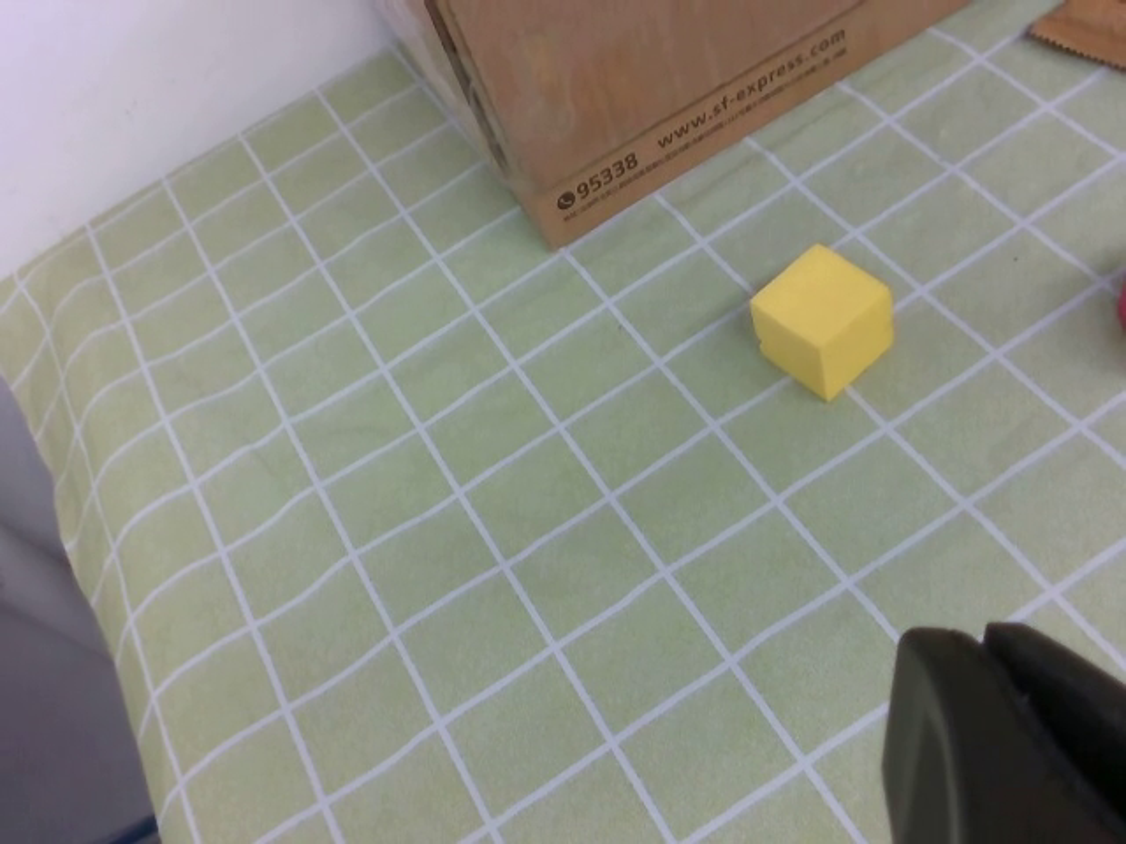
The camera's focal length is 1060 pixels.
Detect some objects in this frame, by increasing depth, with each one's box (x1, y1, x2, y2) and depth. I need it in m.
- yellow cube: [751, 246, 894, 401], 0.381 m
- brown cardboard piece: [431, 0, 864, 186], 0.410 m
- brown cardboard box: [377, 0, 969, 246], 0.424 m

